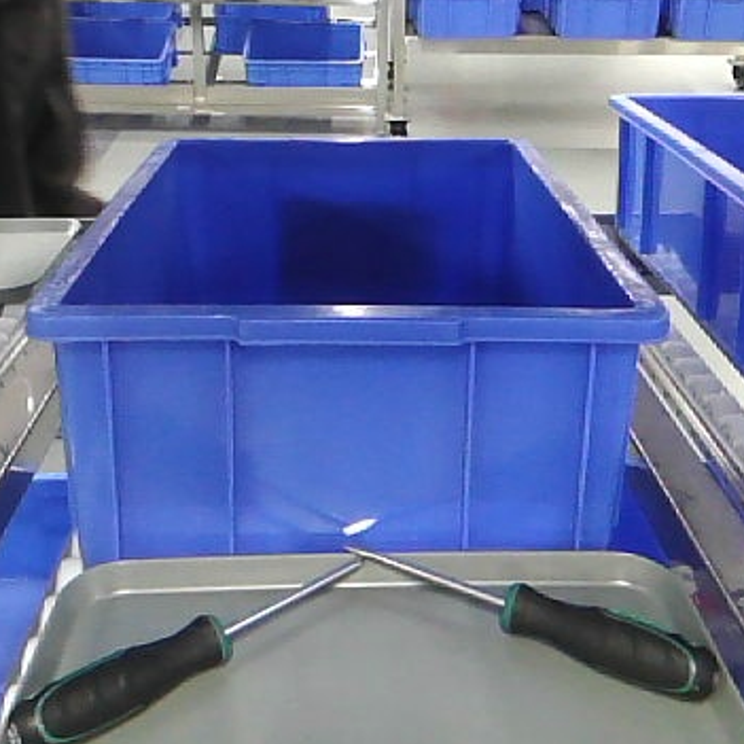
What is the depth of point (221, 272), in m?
1.034
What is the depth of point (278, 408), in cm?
59.4
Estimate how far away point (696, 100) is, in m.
1.251
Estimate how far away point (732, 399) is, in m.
0.862
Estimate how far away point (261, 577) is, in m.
0.606
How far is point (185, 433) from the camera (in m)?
0.599
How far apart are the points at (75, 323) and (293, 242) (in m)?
0.482
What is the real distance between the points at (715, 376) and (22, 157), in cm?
133.4
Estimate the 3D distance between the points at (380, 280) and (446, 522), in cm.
44.1
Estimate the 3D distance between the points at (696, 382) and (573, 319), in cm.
39.0
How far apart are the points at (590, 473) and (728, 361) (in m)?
0.355
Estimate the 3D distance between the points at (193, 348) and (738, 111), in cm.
89.5
